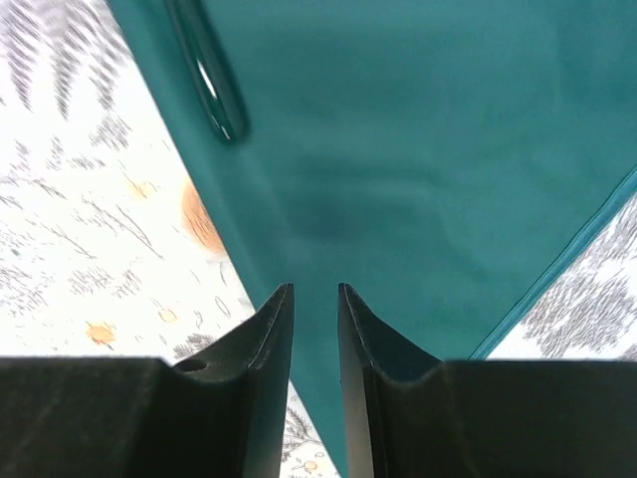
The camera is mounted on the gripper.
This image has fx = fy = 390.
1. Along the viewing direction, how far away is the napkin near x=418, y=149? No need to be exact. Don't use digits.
one hundred seventy-two millimetres
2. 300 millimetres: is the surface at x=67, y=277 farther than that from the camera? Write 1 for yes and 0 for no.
0
